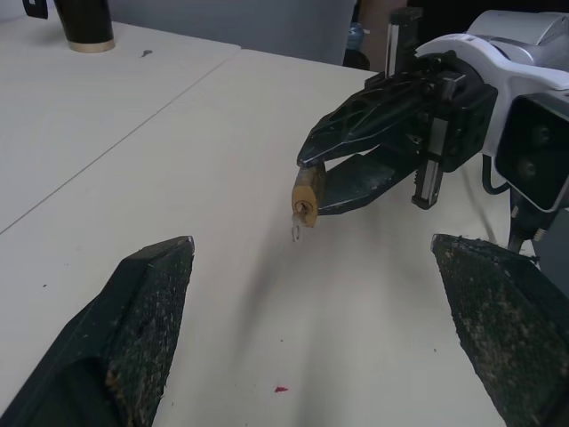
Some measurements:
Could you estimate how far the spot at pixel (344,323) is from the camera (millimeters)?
214
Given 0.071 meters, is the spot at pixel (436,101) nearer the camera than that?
no
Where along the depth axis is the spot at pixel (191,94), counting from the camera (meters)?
0.434
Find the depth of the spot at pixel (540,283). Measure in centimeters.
6.7
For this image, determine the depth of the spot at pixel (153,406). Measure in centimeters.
7.2
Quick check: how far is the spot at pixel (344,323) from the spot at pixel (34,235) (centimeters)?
22.1
